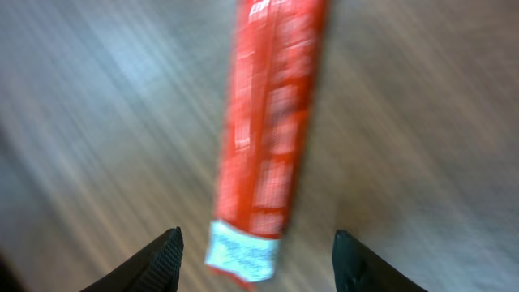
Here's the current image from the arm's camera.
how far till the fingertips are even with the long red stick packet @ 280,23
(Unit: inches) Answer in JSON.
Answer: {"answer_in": 1.0}
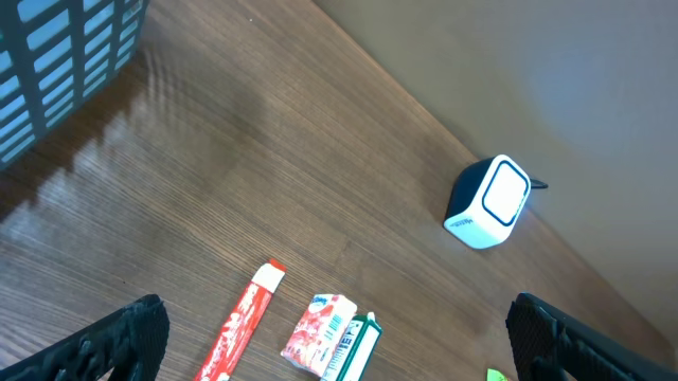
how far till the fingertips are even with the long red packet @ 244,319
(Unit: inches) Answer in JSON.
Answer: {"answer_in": 6.8}
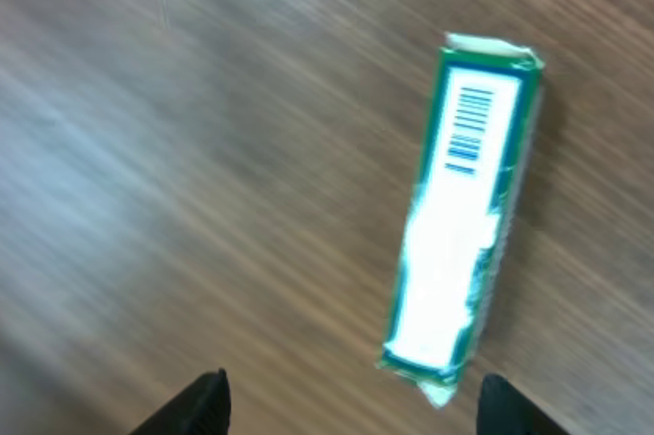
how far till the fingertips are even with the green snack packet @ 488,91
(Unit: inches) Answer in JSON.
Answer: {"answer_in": 2.2}
